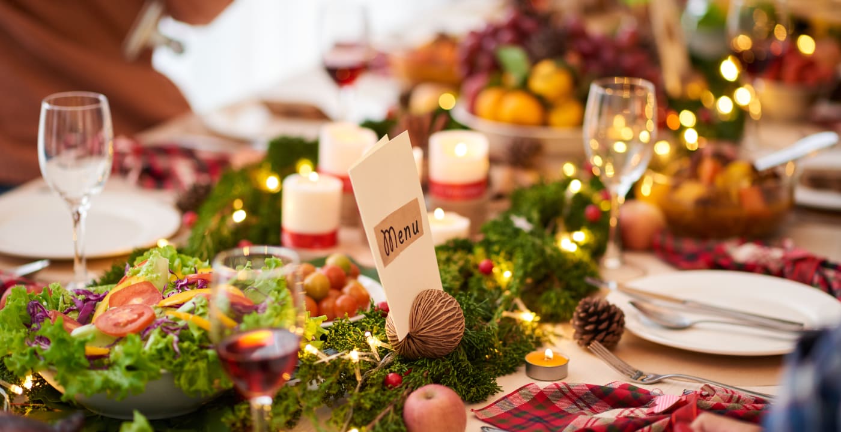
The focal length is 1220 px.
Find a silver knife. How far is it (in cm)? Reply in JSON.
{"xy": [699, 306], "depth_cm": 120.8}
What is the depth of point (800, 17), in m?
2.468
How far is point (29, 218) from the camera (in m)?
1.448
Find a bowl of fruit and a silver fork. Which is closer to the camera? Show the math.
Bowl of fruit: pixel (542, 79), depth ≈ 178.5 cm
Silver fork: pixel (655, 377), depth ≈ 110.7 cm
Compare the depths: 110.7 < 178.5
Closer to the camera: silver fork
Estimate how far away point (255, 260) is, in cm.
92.9
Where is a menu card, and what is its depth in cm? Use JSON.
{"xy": [395, 224], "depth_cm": 104.9}
